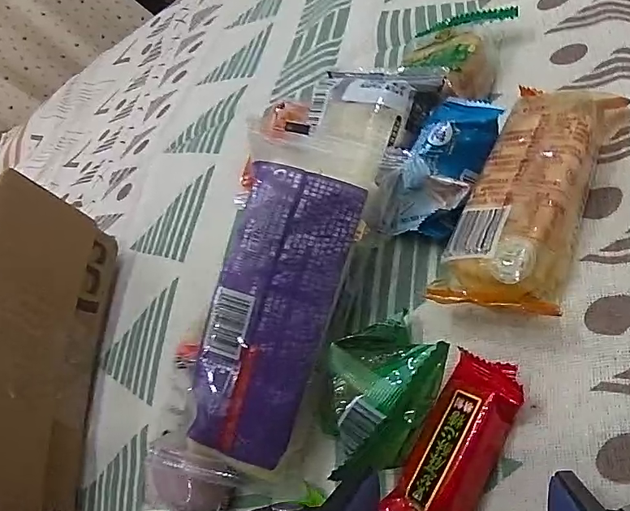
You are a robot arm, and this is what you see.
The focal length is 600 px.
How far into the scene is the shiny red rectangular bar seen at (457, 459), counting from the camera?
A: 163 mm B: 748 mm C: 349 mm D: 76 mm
A
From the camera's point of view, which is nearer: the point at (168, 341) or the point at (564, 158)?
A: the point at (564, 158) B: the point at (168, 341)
A
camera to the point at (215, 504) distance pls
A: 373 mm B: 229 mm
B
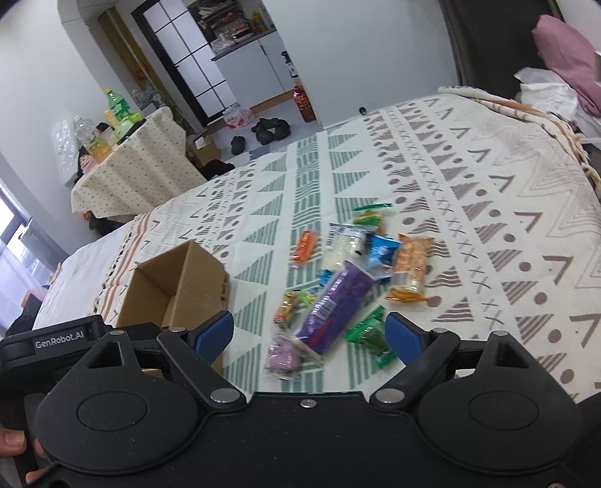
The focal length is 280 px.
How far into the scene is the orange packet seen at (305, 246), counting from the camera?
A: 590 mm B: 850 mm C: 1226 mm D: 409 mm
D
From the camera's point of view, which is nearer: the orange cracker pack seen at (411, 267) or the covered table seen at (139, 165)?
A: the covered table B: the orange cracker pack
B
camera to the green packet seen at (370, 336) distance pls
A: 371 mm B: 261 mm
B
